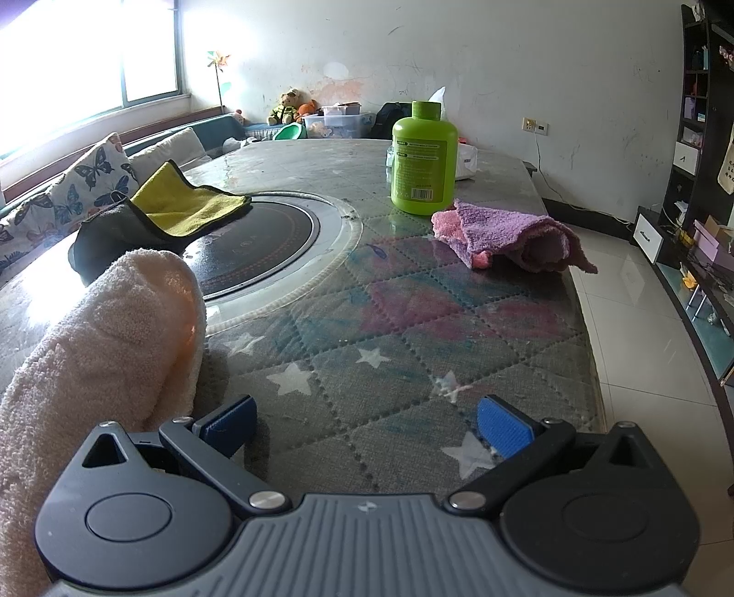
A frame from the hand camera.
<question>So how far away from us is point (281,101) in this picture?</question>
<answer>It's 220.2 cm away.</answer>
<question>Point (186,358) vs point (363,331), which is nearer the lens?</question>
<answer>Closer: point (186,358)</answer>
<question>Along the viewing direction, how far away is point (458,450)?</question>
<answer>Looks like 13.8 cm.</answer>
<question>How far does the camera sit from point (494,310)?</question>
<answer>Somewhere near 21.7 cm.</answer>
